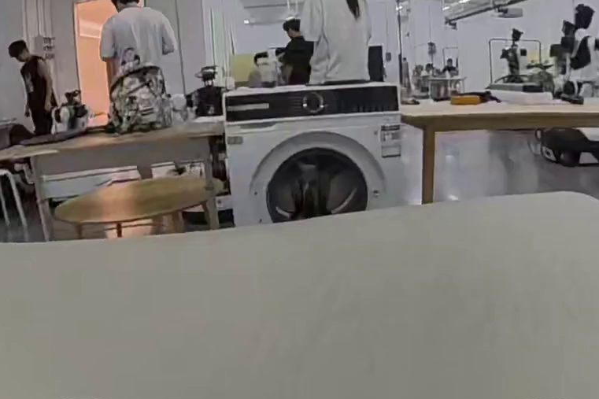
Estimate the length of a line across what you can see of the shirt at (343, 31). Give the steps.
Real size ≈ 37.2 cm
Edges: (303, 31), (368, 31)
Size in the image = 368 - 303 = 65 px
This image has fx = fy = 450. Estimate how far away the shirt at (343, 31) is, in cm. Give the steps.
Distance = focal length · real size / size in the image = 450 · 37.2 / 65 = 257.5 cm
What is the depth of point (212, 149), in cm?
168.0
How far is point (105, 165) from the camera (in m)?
1.575
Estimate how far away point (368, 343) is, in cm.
53.2
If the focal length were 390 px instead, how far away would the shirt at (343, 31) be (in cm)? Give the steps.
Distance = focal length · real size / size in the image = 390 · 37.2 / 65 = 223.2 cm
